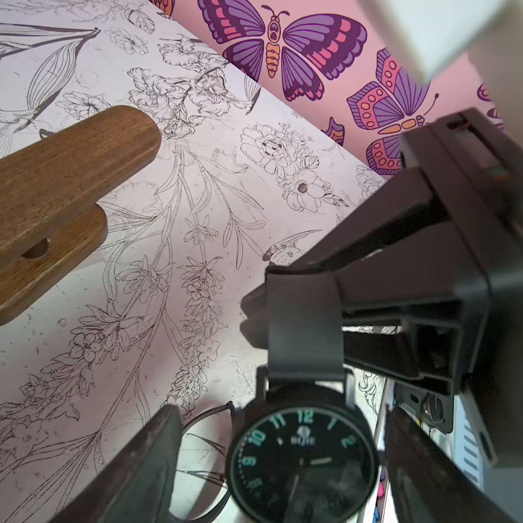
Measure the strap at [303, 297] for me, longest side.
30 mm
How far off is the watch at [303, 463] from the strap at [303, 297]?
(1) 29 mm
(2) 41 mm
(2) 41 mm
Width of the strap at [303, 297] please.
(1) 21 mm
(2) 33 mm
(1) 21 mm
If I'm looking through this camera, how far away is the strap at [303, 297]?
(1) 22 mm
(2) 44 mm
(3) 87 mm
(3) 87 mm
